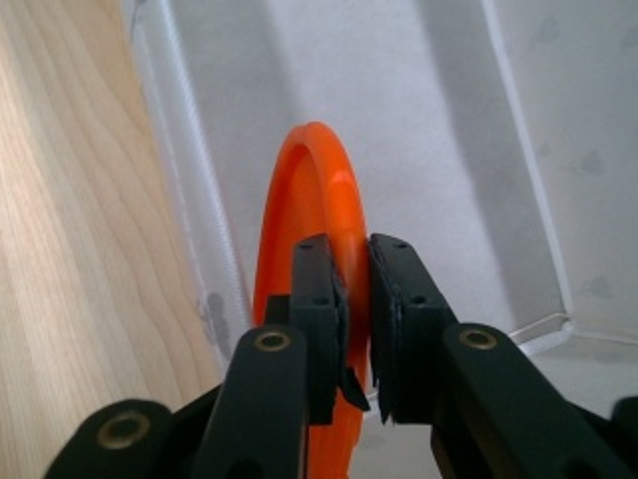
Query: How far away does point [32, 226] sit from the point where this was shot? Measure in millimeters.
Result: Depth: 267 mm.
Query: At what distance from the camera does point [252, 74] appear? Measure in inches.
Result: Its depth is about 12.1 in.
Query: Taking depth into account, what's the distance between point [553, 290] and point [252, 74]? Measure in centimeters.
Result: Roughly 28.9 cm in a straight line.
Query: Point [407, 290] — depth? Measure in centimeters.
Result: I'd say 8.1 cm.
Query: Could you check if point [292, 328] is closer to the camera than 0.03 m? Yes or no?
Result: no
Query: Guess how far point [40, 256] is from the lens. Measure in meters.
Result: 0.267 m, roughly.
